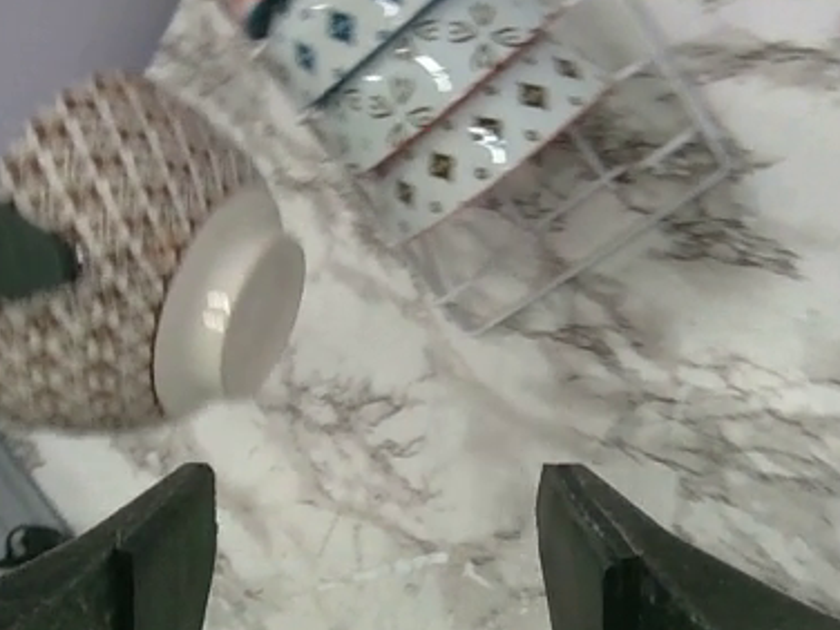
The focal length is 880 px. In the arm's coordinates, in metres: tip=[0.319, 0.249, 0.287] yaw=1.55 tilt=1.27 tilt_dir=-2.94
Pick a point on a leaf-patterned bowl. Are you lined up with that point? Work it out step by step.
Leaf-patterned bowl: at (470, 34)
Spot straight below the gripper: (780, 578)
Gap right in the picture ≈ -0.049 m
Gap up in the picture ≈ 0.192 m
Picture right, in the arm's axes = (cos(yaw), sin(yaw)) = (cos(1.55), sin(1.55)) = (0.021, 1.000)
Picture up, in the arm's axes = (-sin(yaw), cos(yaw)) = (-1.000, 0.021)
Move = gap right × picture right + gap up × picture up = -0.049 × (0.021, 1.000) + 0.192 × (-1.000, 0.021) = (-0.193, -0.045) m
Target = tip + move = (0.319, 0.249) + (-0.193, -0.045) = (0.126, 0.204) m
Distance to move = √((-0.193)² + (-0.045)²) = 0.198 m
Lined up (within 0.02 m)? 0.198 ≥ 0.02, so no
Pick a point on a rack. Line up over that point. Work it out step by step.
Rack: at (648, 150)
Spot straight below the gripper: (780, 578)
Gap right in the picture ≈ -0.032 m
Gap up in the picture ≈ 0.209 m
Picture right, in the arm's axes = (cos(yaw), sin(yaw)) = (cos(1.55), sin(1.55)) = (0.021, 1.000)
Picture up, in the arm's axes = (-sin(yaw), cos(yaw)) = (-1.000, 0.021)
Move = gap right × picture right + gap up × picture up = -0.032 × (0.021, 1.000) + 0.209 × (-1.000, 0.021) = (-0.210, -0.028) m
Target = tip + move = (0.319, 0.249) + (-0.210, -0.028) = (0.109, 0.221) m
Distance to move = √((-0.210)² + (-0.028)²) = 0.212 m
Lined up before moving (within 0.02 m)? 0.212 ≥ 0.02, so no
